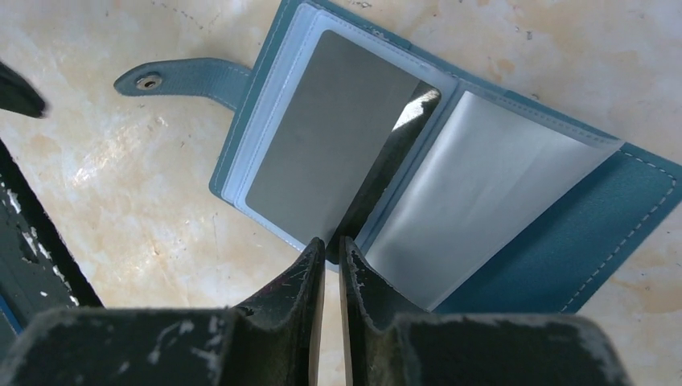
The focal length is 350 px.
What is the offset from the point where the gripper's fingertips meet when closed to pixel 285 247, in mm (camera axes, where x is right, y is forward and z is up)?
(-24, 26, -6)

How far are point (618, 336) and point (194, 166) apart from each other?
0.679ft

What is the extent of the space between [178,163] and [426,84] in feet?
0.434

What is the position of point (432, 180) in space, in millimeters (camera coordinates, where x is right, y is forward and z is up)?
(35, 132, 6)

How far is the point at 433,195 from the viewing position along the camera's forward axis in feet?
0.436

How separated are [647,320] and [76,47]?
0.298m

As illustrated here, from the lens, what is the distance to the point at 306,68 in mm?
142

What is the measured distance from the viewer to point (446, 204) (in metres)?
0.132

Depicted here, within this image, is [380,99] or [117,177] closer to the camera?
[380,99]

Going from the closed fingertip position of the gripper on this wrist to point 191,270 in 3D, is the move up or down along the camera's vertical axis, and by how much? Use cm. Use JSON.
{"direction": "down", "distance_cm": 2.2}

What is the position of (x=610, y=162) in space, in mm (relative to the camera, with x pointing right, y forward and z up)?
(94, 119, 12)

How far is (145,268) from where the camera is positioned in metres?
0.206

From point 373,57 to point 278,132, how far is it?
5.1 centimetres

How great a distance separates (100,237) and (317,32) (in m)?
0.180

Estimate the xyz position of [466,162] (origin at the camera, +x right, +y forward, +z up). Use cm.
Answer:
(4.6, 12.6, 1.2)

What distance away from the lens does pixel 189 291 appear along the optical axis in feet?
0.656

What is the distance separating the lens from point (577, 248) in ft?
0.410

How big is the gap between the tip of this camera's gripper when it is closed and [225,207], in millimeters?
66

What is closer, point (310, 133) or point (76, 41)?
point (310, 133)

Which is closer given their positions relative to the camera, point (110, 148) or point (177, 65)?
point (177, 65)

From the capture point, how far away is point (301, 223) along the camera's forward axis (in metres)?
0.158

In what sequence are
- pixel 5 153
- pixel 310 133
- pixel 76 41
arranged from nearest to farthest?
pixel 310 133, pixel 76 41, pixel 5 153

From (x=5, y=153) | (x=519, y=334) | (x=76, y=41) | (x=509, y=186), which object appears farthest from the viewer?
(x=5, y=153)

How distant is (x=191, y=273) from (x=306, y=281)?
0.129 meters

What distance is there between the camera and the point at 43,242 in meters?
0.227

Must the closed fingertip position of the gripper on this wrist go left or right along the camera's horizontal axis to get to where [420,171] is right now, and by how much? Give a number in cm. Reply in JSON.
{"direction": "right", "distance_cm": 3.4}

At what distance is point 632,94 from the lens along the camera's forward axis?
0.400ft
